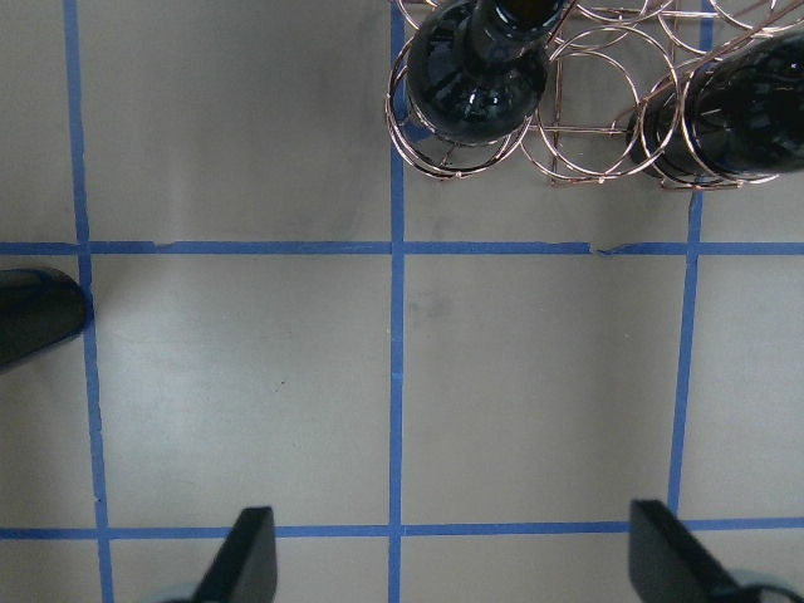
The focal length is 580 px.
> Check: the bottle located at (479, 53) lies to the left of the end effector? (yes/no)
no
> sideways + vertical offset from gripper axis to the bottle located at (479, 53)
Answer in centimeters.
right: 1.9 / up: 15.4
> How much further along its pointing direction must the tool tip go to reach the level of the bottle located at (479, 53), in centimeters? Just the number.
9.6
